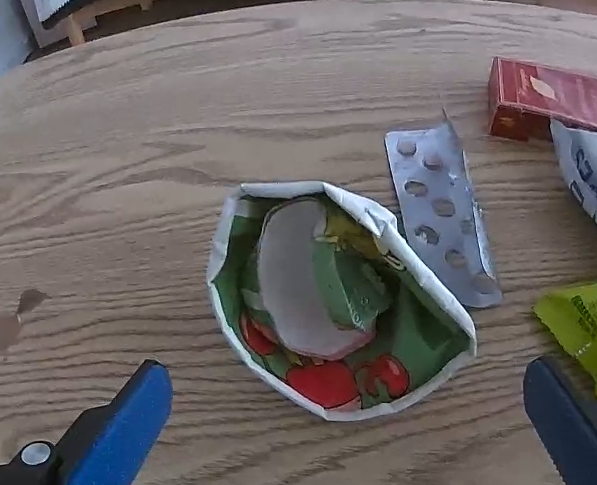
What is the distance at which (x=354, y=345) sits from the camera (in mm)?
146

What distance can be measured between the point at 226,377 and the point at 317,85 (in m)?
0.19

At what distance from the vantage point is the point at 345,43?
0.954 feet

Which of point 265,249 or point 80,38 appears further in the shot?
point 80,38

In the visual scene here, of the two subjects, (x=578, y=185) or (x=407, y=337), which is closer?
(x=407, y=337)

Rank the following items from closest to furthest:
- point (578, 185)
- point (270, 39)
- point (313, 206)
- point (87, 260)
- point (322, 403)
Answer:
1. point (313, 206)
2. point (322, 403)
3. point (578, 185)
4. point (87, 260)
5. point (270, 39)

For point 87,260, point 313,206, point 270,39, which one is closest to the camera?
point 313,206

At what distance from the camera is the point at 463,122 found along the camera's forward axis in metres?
0.23

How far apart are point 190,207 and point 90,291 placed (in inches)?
2.60

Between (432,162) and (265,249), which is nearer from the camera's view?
(265,249)

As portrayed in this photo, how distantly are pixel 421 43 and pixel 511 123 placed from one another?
0.11m

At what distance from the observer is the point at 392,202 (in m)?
0.20

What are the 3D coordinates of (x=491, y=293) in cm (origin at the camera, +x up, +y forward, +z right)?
(-2.2, 16.7, 8.0)

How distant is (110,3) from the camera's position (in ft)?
2.75

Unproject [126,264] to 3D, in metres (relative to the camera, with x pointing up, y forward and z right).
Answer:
(-0.010, 0.198, -0.084)

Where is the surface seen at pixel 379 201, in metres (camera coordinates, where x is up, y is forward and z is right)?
(0.020, 0.204, 0.039)

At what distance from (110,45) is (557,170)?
367 millimetres

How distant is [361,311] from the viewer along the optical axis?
0.13 m

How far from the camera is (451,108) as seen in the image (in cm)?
24.0

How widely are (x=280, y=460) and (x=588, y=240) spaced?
0.17 meters

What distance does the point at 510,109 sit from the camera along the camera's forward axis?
206 mm

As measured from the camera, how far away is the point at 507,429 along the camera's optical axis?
0.447 ft

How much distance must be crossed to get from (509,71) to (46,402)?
11.87 inches
